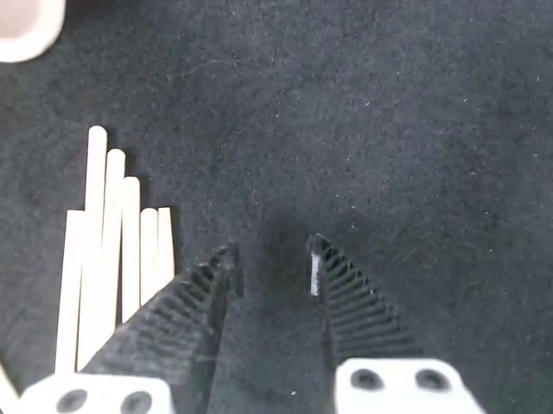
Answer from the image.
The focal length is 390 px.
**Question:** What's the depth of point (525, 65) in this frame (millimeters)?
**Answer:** The depth is 151 millimeters.

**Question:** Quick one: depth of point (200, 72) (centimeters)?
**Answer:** About 14.5 centimeters from the camera.

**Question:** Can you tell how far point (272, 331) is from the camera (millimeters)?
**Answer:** 146 millimeters from the camera.

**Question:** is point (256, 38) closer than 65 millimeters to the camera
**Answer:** No

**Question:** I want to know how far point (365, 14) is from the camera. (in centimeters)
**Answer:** Estimated at 14.8 centimeters.

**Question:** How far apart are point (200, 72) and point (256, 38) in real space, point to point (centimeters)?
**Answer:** Around 2.4 centimeters, point to point.

